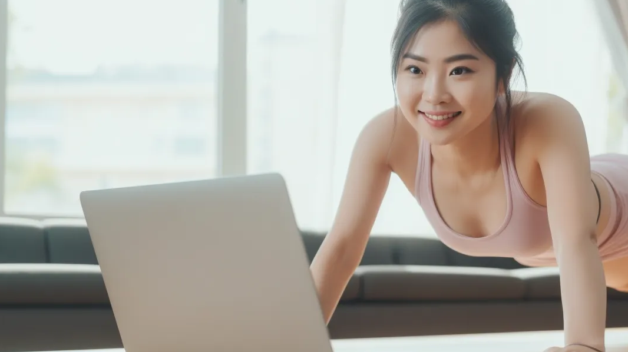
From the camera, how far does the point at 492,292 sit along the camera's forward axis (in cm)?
327

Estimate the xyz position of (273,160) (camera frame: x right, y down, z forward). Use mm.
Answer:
(-194, -76, 4109)

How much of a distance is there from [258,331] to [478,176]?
2.49 feet

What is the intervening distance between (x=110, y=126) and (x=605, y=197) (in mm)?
2781

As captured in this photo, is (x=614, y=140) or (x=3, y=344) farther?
(x=614, y=140)

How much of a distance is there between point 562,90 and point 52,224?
285 centimetres

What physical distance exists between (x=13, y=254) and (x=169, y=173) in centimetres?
106

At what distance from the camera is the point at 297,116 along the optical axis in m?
4.11

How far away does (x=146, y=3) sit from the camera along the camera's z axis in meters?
4.00

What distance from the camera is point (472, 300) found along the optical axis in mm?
3248

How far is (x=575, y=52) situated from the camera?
15.6 ft

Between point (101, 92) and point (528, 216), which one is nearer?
point (528, 216)

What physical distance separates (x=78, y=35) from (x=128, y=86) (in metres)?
0.32

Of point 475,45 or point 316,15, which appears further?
point 316,15

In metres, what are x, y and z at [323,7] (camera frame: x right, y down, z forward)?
(0.04, -0.82, 4.13)

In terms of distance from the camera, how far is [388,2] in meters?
4.33

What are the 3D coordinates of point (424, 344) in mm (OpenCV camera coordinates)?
(175, 266, 1340)

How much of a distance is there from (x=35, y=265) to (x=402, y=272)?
126 centimetres

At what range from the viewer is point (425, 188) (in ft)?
4.92

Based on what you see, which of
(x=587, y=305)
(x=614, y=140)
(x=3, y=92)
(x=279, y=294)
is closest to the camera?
(x=279, y=294)

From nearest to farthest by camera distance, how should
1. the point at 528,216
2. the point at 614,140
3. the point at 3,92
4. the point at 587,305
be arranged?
the point at 587,305, the point at 528,216, the point at 3,92, the point at 614,140

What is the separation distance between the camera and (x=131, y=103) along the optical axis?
3987 mm

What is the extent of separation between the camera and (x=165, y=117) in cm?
405
